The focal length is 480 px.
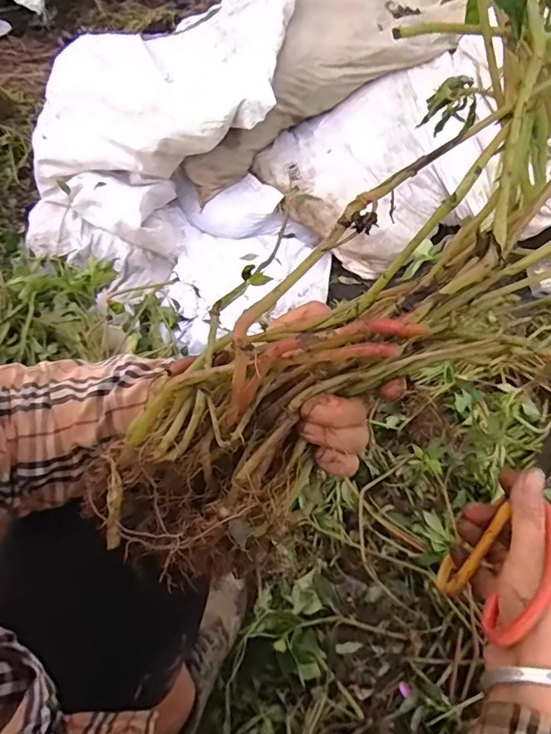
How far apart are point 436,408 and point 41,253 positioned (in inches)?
38.63

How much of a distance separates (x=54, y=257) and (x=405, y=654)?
108.3 cm

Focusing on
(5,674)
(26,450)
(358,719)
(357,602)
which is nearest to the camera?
(5,674)

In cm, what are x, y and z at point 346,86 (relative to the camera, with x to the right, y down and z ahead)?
(17.8, -68.4, 109.9)

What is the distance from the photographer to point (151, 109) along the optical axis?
981 mm

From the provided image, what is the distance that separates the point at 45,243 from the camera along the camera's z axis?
1176mm

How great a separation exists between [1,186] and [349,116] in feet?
3.957

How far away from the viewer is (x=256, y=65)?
3.487 feet

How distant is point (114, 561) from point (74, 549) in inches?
1.41

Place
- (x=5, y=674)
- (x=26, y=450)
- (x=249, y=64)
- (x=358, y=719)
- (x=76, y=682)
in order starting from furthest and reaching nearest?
(x=249, y=64)
(x=358, y=719)
(x=76, y=682)
(x=26, y=450)
(x=5, y=674)

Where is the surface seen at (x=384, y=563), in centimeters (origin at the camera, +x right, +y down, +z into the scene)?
(16.5, 28.0, 71.1)

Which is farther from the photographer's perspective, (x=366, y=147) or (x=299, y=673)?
(x=366, y=147)

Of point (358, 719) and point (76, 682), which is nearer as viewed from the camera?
point (76, 682)

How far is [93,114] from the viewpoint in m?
1.162

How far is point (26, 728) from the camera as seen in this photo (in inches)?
9.73

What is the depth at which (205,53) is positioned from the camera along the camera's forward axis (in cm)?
109.7

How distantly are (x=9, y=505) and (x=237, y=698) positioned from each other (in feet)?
1.538

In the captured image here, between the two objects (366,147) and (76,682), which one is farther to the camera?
(366,147)

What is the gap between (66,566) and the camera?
441 millimetres

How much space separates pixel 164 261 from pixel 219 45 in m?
0.525

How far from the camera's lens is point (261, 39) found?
41.37 inches

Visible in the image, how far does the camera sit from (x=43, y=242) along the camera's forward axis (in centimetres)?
118.6

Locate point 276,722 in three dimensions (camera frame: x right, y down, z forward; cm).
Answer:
(0.7, 43.0, 62.2)
